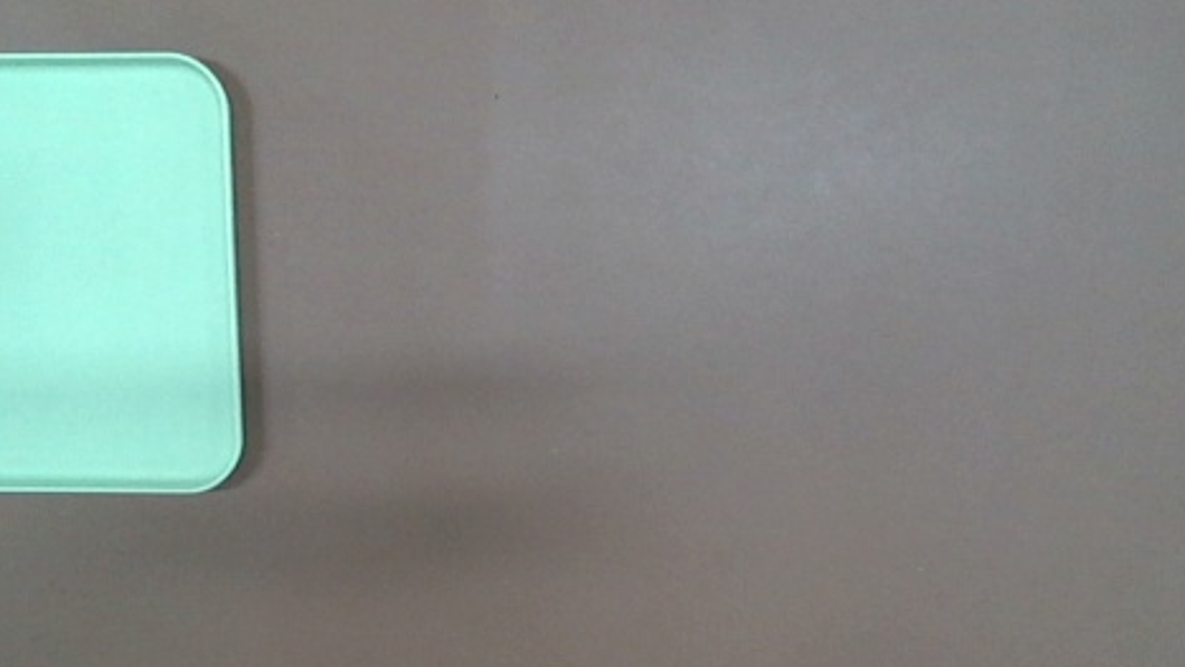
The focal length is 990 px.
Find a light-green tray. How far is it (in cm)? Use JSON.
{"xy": [8, 247], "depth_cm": 59.8}
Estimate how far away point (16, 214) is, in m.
0.595
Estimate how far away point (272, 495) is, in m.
0.617
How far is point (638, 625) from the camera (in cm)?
62.0
